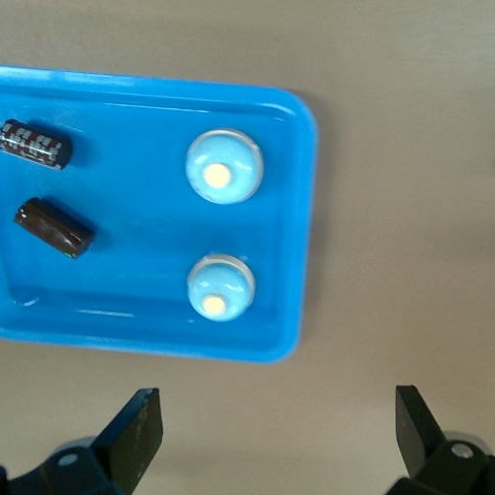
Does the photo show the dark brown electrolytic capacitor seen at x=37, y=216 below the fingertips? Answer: No.
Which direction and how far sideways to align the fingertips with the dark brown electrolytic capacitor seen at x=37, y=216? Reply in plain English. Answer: To line the gripper up with the dark brown electrolytic capacitor seen at x=37, y=216, it needs to move 23 cm to the left.
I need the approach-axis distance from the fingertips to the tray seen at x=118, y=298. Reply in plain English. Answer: The remaining forward travel before the fingers are even with the tray seen at x=118, y=298 is 26 cm.
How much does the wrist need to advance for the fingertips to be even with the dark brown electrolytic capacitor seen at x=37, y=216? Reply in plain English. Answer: The approach depth from the fingertips to the dark brown electrolytic capacitor seen at x=37, y=216 is about 21 cm.
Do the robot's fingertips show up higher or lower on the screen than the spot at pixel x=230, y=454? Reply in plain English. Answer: The robot's fingertips are higher in the shot.
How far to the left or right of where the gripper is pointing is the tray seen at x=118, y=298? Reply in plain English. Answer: The side offset from the fingertips to the tray seen at x=118, y=298 works out to 18 cm to the left.
